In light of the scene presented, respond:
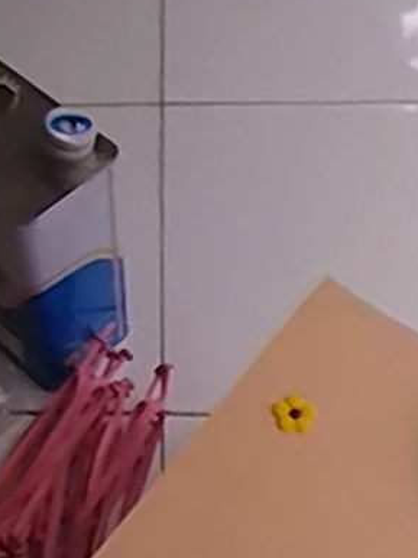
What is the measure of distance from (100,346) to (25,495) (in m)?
0.144

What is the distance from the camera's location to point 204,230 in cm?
97.8

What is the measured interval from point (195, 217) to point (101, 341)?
225mm

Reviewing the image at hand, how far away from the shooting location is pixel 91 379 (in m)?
0.771

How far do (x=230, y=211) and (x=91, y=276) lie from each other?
0.828ft

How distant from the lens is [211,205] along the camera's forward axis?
99.4 centimetres

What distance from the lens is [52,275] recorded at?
702 mm

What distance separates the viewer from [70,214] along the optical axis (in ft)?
2.197

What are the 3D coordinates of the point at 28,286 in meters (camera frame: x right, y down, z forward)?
(-0.136, 0.006, 0.702)

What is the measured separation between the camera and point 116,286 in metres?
0.810

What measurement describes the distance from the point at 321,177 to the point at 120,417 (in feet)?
1.231

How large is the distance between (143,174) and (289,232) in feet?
0.551

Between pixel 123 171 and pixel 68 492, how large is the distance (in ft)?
1.130

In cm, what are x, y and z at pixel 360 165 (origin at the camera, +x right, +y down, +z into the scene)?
(16.1, -12.1, 102.6)

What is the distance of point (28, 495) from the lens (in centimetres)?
73.1

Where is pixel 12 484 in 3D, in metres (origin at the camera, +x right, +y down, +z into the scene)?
(-0.156, 0.163, 0.737)

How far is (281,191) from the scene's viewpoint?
40.11 inches

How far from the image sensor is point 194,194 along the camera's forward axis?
98.8cm
